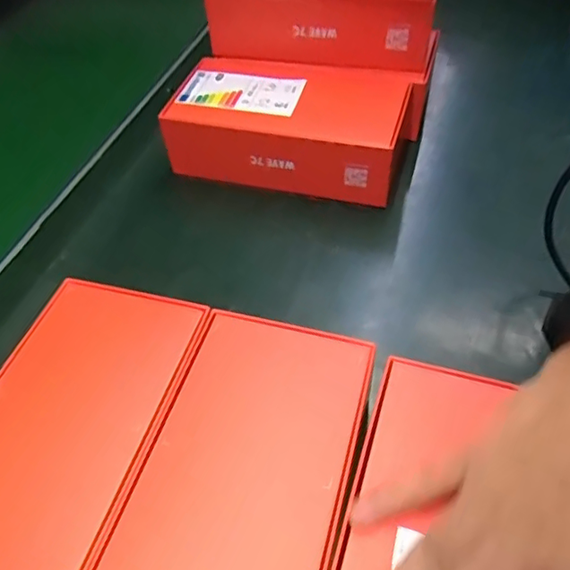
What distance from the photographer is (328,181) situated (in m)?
0.428

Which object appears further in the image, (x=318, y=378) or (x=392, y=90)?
(x=392, y=90)

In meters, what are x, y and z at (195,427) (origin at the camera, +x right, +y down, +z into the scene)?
(-0.044, 0.071, 0.278)

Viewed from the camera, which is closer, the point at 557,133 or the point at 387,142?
the point at 387,142

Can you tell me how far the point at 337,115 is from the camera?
1.373 ft

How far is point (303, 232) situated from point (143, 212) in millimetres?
132

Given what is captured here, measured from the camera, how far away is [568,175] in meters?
0.332

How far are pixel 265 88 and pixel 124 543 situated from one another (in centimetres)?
33.5

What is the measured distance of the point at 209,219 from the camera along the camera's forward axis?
44.0 cm

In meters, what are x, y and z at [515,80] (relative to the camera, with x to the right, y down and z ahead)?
(0.224, -0.199, 0.545)

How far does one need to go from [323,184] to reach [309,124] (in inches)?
1.81

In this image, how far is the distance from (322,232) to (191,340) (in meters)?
0.162

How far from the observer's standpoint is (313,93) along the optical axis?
1.429ft

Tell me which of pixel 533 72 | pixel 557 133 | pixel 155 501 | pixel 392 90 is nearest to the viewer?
pixel 155 501

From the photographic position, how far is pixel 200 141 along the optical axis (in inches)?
17.17

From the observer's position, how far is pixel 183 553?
0.834ft

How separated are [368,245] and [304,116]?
0.108 meters

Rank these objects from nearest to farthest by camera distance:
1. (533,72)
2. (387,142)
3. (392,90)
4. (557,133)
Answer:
(387,142) < (392,90) < (557,133) < (533,72)

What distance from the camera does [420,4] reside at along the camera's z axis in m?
0.406

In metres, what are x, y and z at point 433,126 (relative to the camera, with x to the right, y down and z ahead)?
(0.135, -0.144, 0.512)

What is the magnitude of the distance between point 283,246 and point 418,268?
10.1cm

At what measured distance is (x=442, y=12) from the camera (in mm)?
759

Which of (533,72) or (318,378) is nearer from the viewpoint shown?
(318,378)
